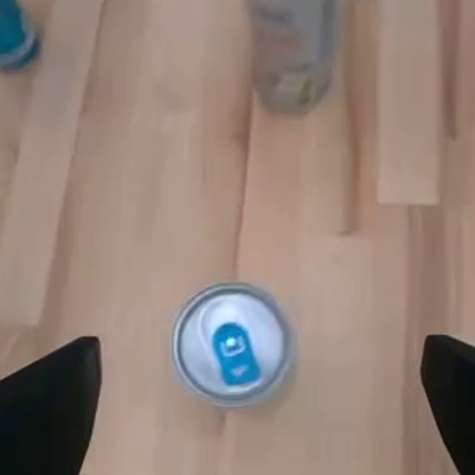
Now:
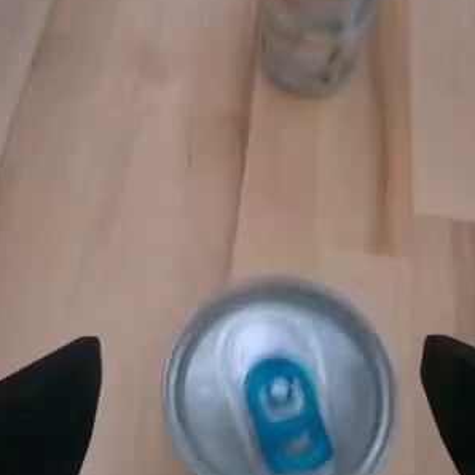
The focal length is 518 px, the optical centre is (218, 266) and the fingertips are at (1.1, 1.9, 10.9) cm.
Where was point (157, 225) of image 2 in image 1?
[182, 226]
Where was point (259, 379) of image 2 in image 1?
[220, 337]
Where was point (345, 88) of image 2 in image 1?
[323, 102]
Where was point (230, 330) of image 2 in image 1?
[205, 312]
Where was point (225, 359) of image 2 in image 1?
[203, 327]
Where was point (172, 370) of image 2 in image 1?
[175, 335]
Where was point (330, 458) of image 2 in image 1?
[257, 375]
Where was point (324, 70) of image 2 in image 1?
[302, 95]
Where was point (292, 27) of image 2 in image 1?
[272, 69]
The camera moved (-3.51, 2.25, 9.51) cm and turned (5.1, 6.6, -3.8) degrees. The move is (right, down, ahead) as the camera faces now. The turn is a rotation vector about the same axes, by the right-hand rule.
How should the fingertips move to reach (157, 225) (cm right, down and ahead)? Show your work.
Same point in image 1: (182, 226)
Lens distortion: small
Corrected for the turn = (182, 226) rotated by (-5.1, -6.6, 3.8) degrees = (123, 268)
Disparity in y = 268 − 225 = 43 px
Pixels from centre = 268 − 266 = 2 px
Depth = (focal length × move down − pixels from centre × move ahead) / disparity = (518 × 2.25 − 2 × 9.51) / 43 = (1165.5 − 19.02) / 43 = 1146.48 / 43 = 26.7 cm
Right of the camera = (x − centre x) × depth / focal length = (157 − 218) × 26.7 / 518 = -3.1 cm
Down from the camera = (y − centre y) × depth / focal length = (225 − 266) × 26.7 / 518 = -2.1 cm
From the fingertips = (right, down, depth) − fingertips = (-3.1, -2.1, 26.7) − (1.1, 1.9, 10.9) = (-4.2, -4.0, 15.8) cm
Between the fingers? no
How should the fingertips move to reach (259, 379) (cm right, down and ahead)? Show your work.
Same point in image 1: (220, 337)
Lens distortion: small
Corrected for the turn = (220, 337) rotated by (-5.1, -6.6, 3.8) degrees = (153, 383)
Disparity in x = 153 − 259 = -106 px
Pixels from centre = 153 − 218 = -65 px
Depth = (focal length × move right − pixels from centre × move ahead) / disparity = (518 × (-3.51) − (-65) × 9.51) / (-106) = (-1818.18 − (-618.15)) / (-106) = -1200.03 / (-106) = 11.3 cm
Right of the camera = (x − centre x) × depth / focal length = (259 − 218) × 11.3 / 518 = 0.9 cm
Down from the camera = (y − centre y) × depth / focal length = (379 − 266) × 11.3 / 518 = 2.5 cm
From the fingertips = (right, down, depth) − fingertips = (0.9, 2.5, 11.3) − (1.1, 1.9, 10.9) = (-0.2, 0.6, 0.4) cm
Between the fingers? yes
